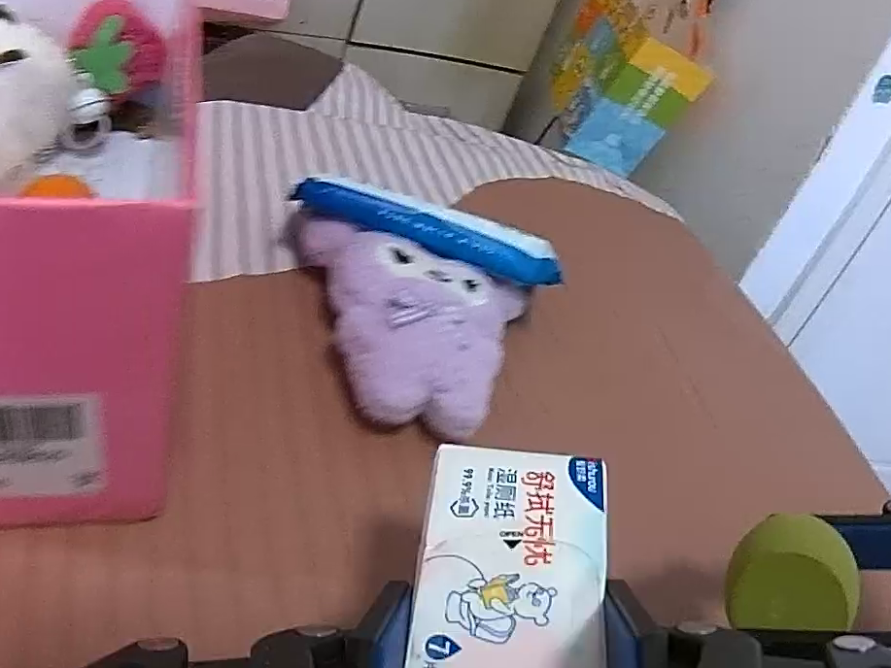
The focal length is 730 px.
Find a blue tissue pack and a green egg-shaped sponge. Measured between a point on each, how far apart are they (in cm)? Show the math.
Blue tissue pack: at (428, 227), depth ≈ 29.8 cm
Green egg-shaped sponge: at (791, 574), depth ≈ 18.0 cm
Difference across the image ≈ 16.4 cm
Depth difference = 29.8 - 18.0 = 11.8 cm
Distance = sqrt(difference across the image^2 + depth difference^2) = sqrt(16.4^2 + 11.8^2) = 20.2 cm
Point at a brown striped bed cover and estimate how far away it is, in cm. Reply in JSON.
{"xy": [102, 606], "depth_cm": 17.5}
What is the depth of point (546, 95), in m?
1.19
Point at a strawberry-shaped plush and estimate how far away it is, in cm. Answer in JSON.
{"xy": [118, 43], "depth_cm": 28.2}
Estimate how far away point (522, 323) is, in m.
0.35
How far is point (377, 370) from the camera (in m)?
0.25
